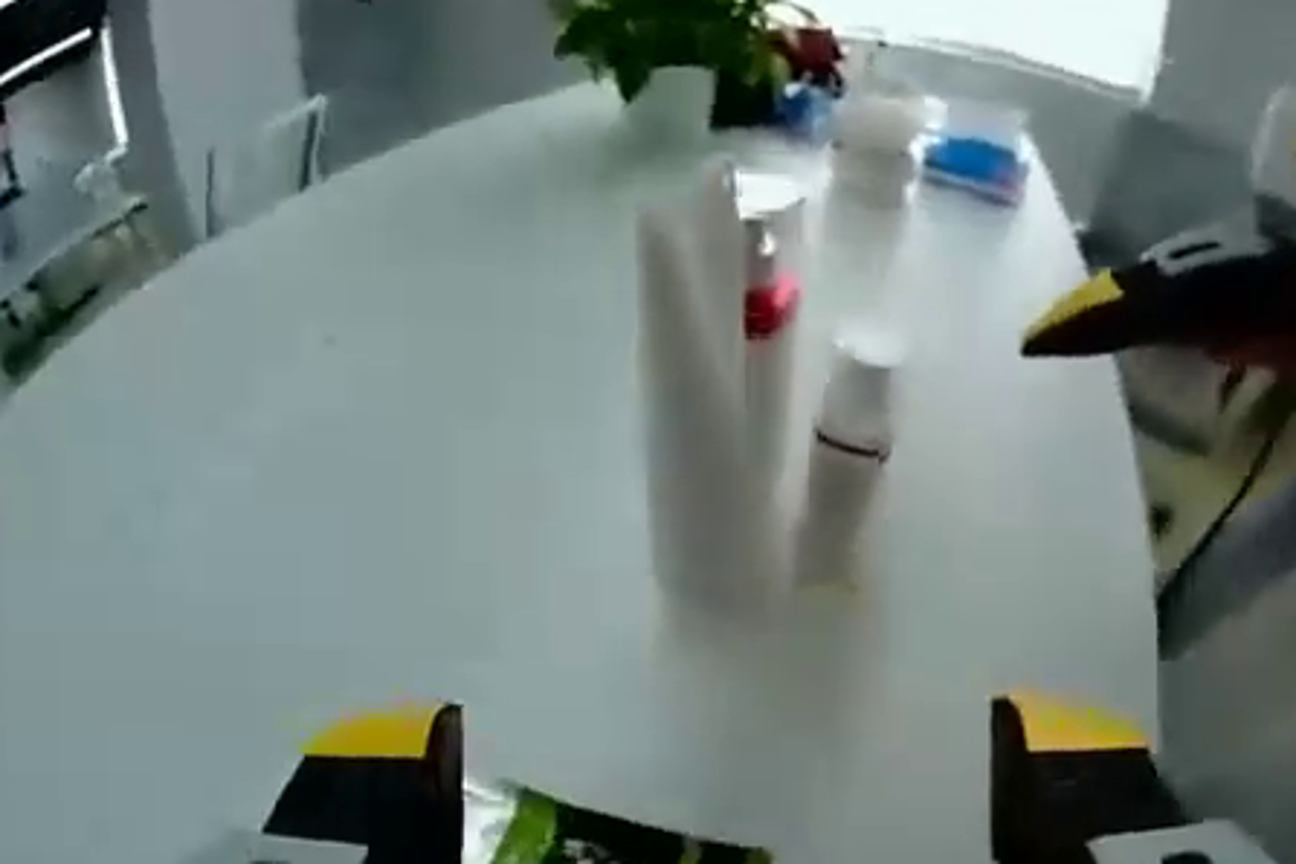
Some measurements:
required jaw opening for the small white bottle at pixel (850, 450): 2.8 cm
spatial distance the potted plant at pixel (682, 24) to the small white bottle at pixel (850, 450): 76.5 cm
